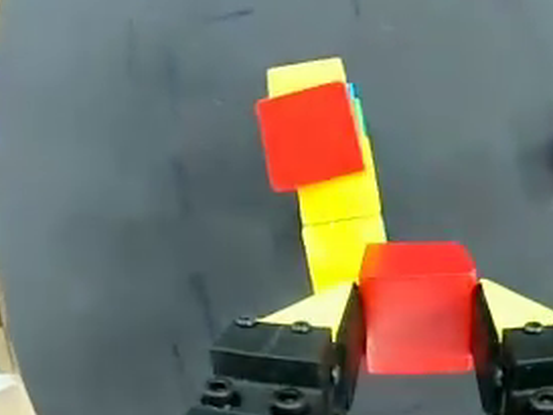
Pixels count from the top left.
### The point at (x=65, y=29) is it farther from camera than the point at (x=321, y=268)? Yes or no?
yes

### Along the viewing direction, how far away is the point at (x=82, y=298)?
29.5 centimetres

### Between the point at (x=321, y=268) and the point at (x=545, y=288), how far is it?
15.4 centimetres

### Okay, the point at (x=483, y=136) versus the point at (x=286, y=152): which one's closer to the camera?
the point at (x=286, y=152)

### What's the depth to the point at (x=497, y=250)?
22.5 centimetres

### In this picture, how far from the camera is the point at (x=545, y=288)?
21.8 centimetres

